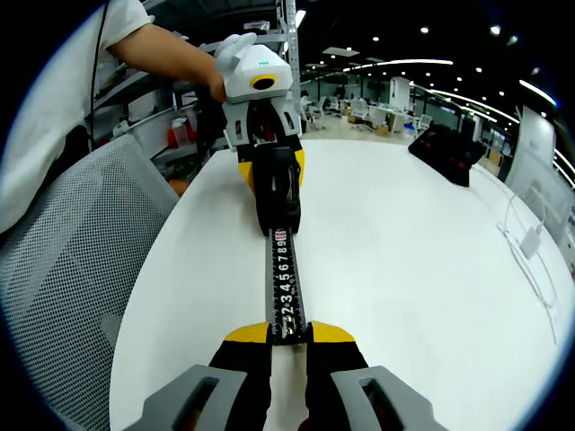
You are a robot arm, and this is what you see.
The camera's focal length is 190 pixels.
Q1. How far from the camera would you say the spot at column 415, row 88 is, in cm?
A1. Approx. 334.4 cm.

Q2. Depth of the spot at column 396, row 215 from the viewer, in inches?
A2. Approx. 8.5 in.

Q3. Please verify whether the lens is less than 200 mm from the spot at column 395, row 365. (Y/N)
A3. Y.

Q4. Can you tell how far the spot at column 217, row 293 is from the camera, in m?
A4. Approx. 0.147 m.

